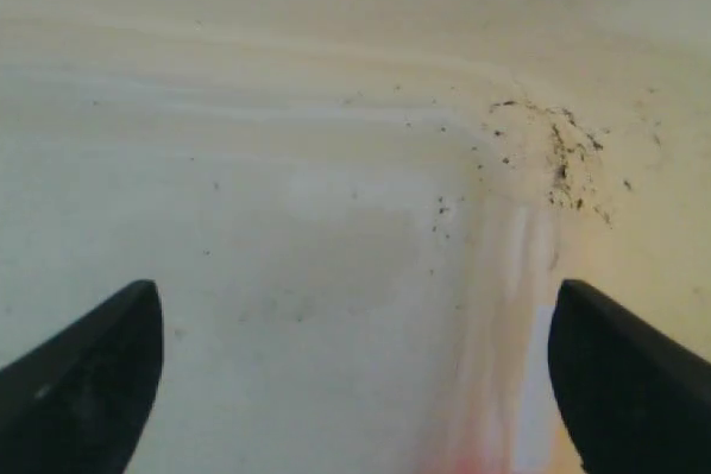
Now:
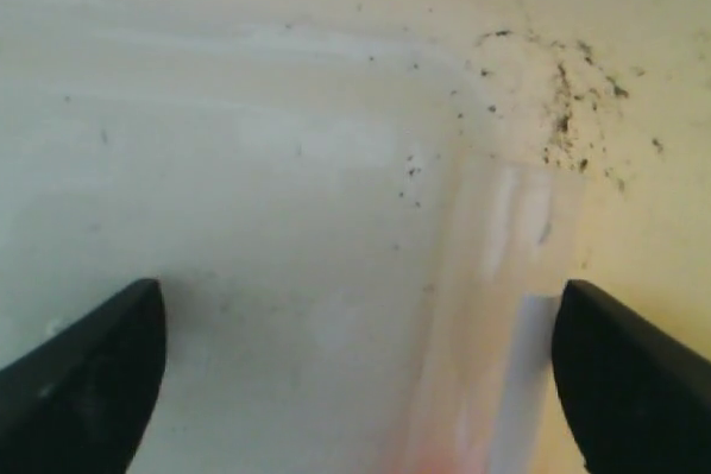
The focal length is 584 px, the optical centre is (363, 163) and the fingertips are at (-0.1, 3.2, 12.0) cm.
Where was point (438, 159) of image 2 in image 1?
[463, 201]
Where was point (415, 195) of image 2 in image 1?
[445, 229]
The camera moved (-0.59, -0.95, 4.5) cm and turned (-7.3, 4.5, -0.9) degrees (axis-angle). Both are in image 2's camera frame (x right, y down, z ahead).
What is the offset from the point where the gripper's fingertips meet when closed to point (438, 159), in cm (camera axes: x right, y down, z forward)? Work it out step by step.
Same point in image 1: (463, 201)
Lens distortion: small
Corrected for the turn = (463, 201) rotated by (7.3, -4.5, 0.9) degrees = (416, 128)
Shift in y = 128 - 159 = -31 px
Pixels from centre = 128 - 163 = -35 px
Depth = (focal length * move down - pixels from centre * move ahead) / shift = (584 * (-0.95) - (-35) * 4.5) / (-31) = (-554.8 - (-157.5)) / (-31) = -397.3 / (-31) = 12.8 cm
Right of the camera = (x - centre x) * depth / focal length = (438 - 363) * 12.8 / 584 = 1.6 cm
Down from the camera = (y - centre y) * depth / focal length = (159 - 163) * 12.8 / 584 = -0.1 cm
From the fingertips = (right, down, depth) - fingertips = (1.6, -0.1, 12.8) - (-0.1, 3.2, 12.0) = (1.7, -3.3, 0.8) cm
Between the fingers? no
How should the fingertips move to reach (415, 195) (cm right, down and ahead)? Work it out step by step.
Same point in image 1: (445, 229)
Lens distortion: small
Corrected for the turn = (445, 229) rotated by (7.3, -4.5, 0.9) degrees = (398, 155)
Shift in y = 155 - 195 = -40 px
Pixels from centre = 155 - 163 = -8 px
Depth = (focal length * move down - pixels from centre * move ahead) / shift = (584 * (-0.95) - (-8) * 4.5) / (-40) = (-554.8 - (-36)) / (-40) = -518.8 / (-40) = 13.0 cm
Right of the camera = (x - centre x) * depth / focal length = (415 - 363) * 13.0 / 584 = 1.2 cm
Down from the camera = (y - centre y) * depth / focal length = (195 - 163) * 13.0 / 584 = 0.7 cm
From the fingertips = (right, down, depth) - fingertips = (1.2, 0.7, 13.0) - (-0.1, 3.2, 12.0) = (1.3, -2.5, 1.0) cm
Between the fingers? no
